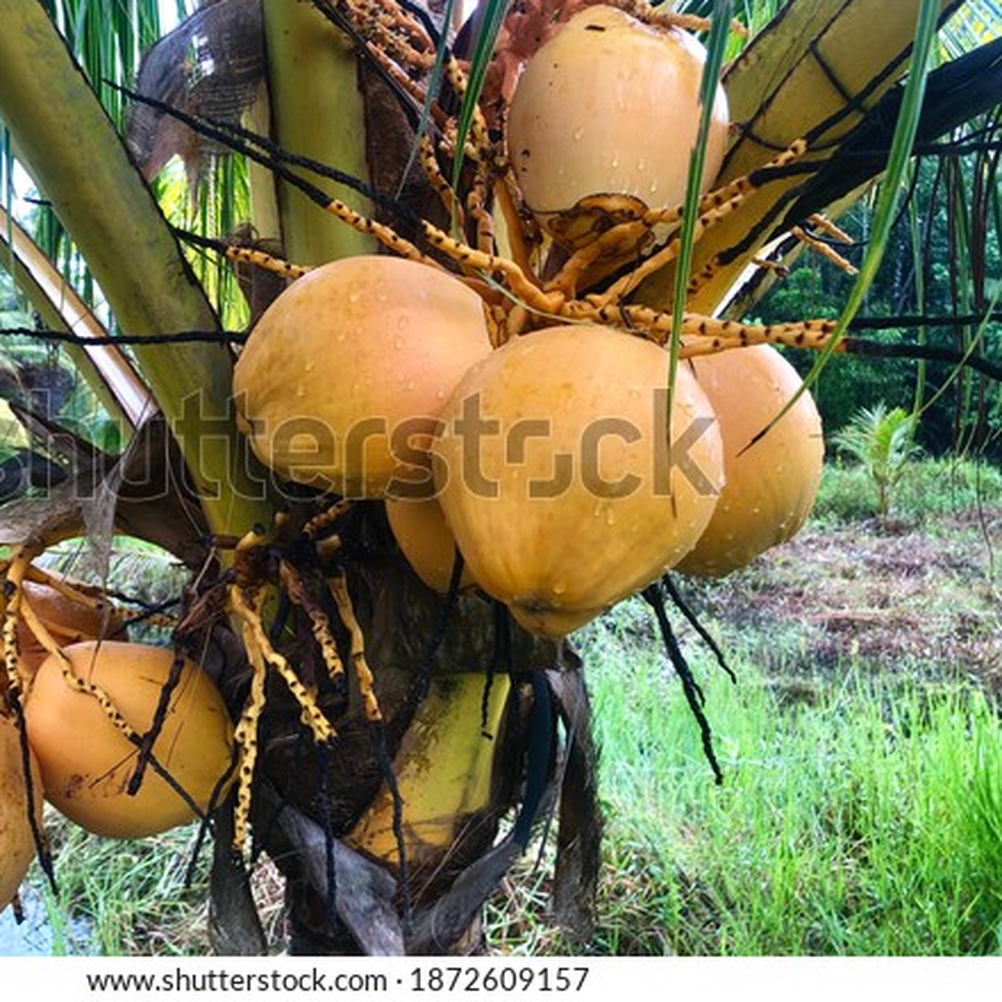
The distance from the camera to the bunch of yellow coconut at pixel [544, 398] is one thousand fifty millimetres.
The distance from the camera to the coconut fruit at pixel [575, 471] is one thousand fifty-four millimetres.
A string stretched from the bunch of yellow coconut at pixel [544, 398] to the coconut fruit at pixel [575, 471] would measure fifty-five millimetres.
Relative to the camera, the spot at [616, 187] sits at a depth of one thousand ninety-four millimetres.
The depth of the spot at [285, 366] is one thousand one hundred three millimetres.
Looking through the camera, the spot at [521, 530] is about one thousand sixty-three millimetres away.
